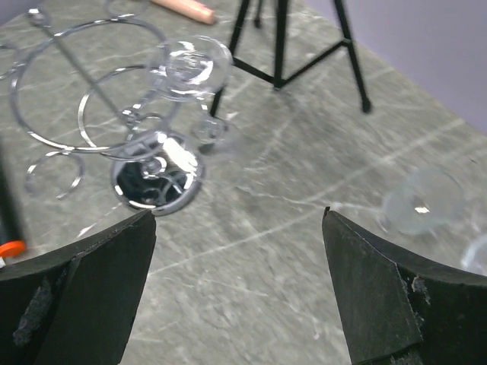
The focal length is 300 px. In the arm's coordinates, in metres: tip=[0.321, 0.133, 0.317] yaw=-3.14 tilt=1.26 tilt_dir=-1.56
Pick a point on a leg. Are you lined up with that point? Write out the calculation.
Leg: pixel (348, 41)
Going straight down, the gripper lands at: (254, 273)
Error right in the image ≈ 0.127 m
Error up in the image ≈ 0.278 m
Image right, in the arm's axes = (cos(yaw), sin(yaw)) = (cos(-3.14), sin(-3.14)) = (-1.000, -0.002)
Image up, in the arm's axes = (-sin(yaw), cos(yaw)) = (0.002, -1.000)
Move = error right × image right + error up × image up = 0.127 × (-1.000, -0.002) + 0.278 × (0.002, -1.000) = (-0.126, -0.278) m
Target = tip + move = (0.321, 0.133) + (-0.126, -0.278) = (0.195, -0.145) m
Length of the move = √((-0.126)² + (-0.278)²) = 0.305 m
Lined up (within 0.02 m)? 0.305 ≥ 0.02, so no
